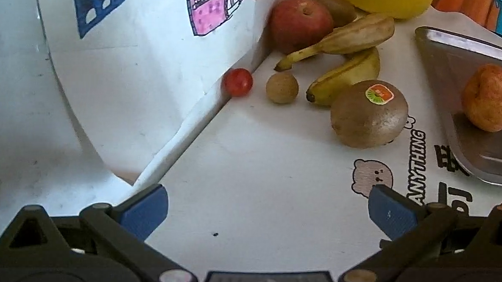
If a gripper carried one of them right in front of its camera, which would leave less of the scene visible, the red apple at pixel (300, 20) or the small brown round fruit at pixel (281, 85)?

the red apple

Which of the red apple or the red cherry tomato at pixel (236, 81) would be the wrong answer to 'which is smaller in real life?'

the red apple

